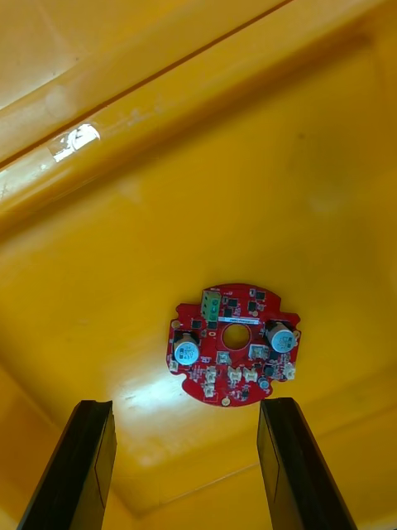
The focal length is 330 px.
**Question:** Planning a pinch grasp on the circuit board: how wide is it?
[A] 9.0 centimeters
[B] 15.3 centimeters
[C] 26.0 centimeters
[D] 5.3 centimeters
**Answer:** A

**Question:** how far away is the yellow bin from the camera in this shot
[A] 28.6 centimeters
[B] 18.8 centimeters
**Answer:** B

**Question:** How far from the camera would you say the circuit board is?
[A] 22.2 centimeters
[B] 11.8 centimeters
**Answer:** A

